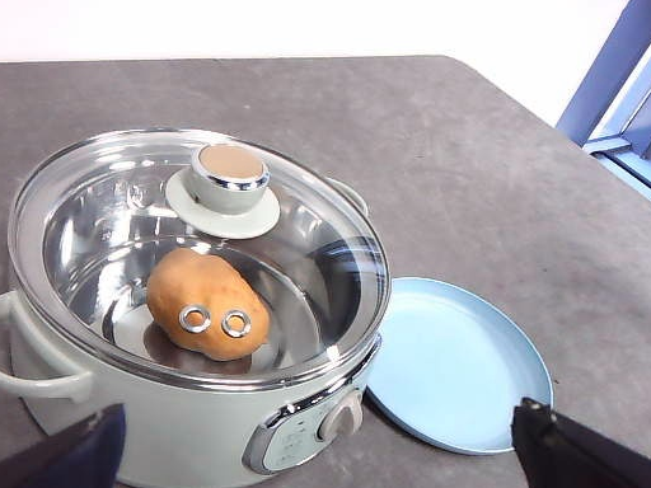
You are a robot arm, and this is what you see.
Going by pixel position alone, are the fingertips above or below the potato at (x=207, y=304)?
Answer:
below
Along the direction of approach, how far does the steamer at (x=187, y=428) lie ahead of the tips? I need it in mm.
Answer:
157 millimeters
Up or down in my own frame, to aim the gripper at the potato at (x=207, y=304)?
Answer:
down
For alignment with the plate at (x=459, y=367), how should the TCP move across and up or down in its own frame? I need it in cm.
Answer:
13.0 centimeters to the right, 17.7 centimeters down
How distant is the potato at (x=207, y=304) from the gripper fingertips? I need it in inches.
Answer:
10.4 inches
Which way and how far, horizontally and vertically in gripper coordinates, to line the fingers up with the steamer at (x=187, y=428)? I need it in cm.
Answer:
7.3 centimeters to the left, 10.3 centimeters down
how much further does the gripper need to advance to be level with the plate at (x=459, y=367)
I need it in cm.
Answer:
37.6 centimeters
